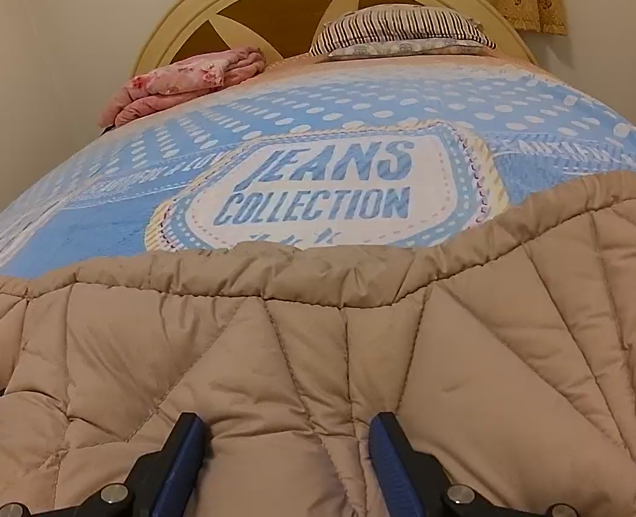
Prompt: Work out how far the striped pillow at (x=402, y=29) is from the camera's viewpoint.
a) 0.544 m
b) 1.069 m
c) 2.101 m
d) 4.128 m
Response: b

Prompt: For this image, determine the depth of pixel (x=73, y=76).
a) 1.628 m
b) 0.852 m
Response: a

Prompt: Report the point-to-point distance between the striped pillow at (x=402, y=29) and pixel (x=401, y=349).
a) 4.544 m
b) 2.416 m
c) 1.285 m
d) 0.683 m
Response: c

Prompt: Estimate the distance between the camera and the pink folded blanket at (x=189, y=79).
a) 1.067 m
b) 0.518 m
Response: a

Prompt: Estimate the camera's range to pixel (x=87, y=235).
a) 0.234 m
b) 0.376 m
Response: b

